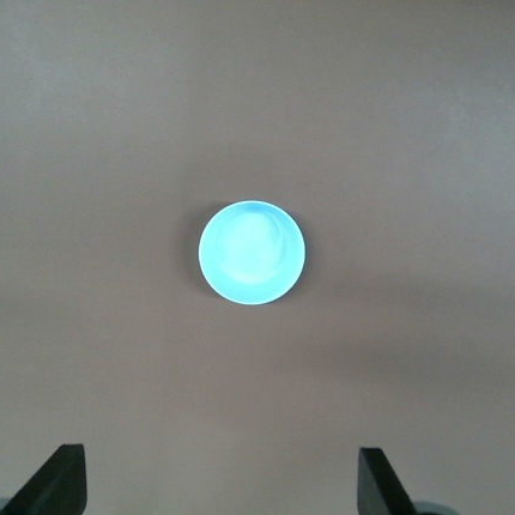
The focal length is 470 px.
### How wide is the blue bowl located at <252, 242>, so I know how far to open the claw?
12.1 cm wide.

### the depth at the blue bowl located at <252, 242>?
I'd say 56.0 cm.

